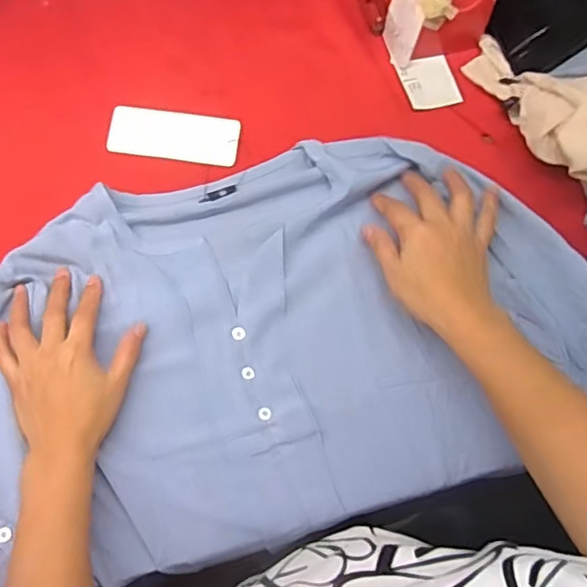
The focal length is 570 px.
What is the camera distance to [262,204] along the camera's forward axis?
517mm

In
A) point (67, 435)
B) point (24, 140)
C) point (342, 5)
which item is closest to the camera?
point (67, 435)

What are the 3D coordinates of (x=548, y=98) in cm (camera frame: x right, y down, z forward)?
(21.8, -16.8, 53.6)

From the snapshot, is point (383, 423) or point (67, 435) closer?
point (67, 435)

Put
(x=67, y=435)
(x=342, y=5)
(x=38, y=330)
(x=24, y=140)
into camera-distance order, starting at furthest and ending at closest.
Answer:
(x=342, y=5)
(x=24, y=140)
(x=38, y=330)
(x=67, y=435)

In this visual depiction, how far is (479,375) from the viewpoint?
0.448 meters

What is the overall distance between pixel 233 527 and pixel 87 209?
0.297 metres

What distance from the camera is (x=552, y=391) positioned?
0.417 metres

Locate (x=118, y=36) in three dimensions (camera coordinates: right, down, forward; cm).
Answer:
(-17.4, -25.2, 56.6)

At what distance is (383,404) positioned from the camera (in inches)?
19.53

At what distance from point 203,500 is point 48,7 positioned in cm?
49.5

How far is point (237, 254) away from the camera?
1.667 ft

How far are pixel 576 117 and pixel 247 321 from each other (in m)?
0.321

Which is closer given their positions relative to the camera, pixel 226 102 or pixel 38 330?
pixel 38 330

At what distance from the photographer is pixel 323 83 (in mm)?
572

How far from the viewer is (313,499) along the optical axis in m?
0.460

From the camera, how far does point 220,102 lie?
55.7cm

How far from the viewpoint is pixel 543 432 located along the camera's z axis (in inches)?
16.16

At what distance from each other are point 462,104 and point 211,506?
0.440m

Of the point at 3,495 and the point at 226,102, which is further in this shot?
the point at 226,102

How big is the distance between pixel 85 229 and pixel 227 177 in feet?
0.448

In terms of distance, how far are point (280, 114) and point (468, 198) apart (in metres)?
0.190

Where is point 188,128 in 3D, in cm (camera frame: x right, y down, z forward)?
(-10.2, -15.6, 55.0)
